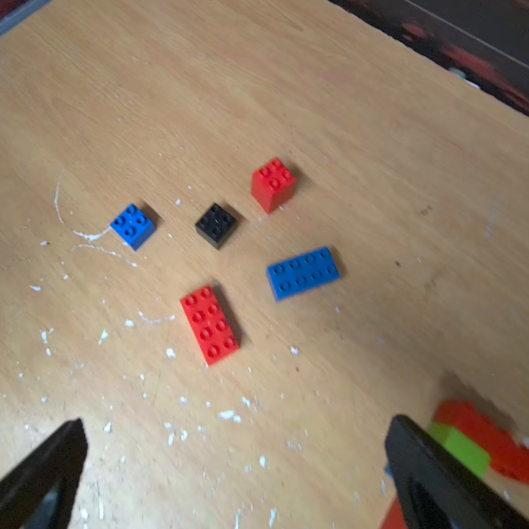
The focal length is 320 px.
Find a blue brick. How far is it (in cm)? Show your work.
Position in the image: (308, 271)
Edges: (270, 284), (333, 261)
Span in the image = sqrt((333 - 270)^2 + (284 - 261)^2) = 67 px
Physical span ≈ 6.4 cm
Distance = focal length * physical span / span in the image = 320 * 6.4 / 67 = 30.6 cm
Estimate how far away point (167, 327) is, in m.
0.307
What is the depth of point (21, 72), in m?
0.425
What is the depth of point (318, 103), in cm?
38.9
